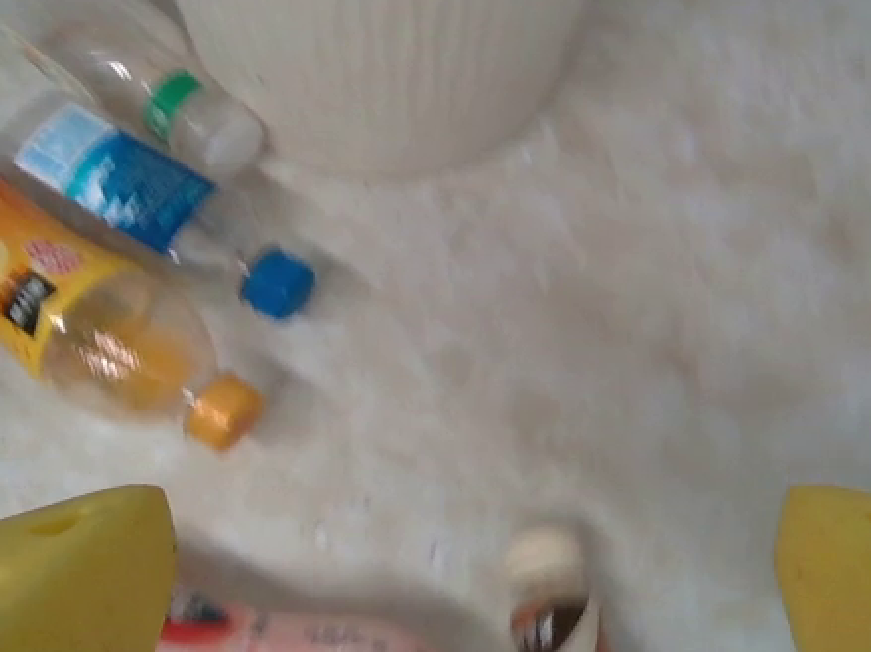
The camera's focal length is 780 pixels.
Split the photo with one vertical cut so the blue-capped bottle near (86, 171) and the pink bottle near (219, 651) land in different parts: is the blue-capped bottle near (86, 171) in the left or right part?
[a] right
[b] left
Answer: [b] left
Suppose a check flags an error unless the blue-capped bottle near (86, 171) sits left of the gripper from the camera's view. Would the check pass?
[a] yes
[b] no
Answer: [a] yes
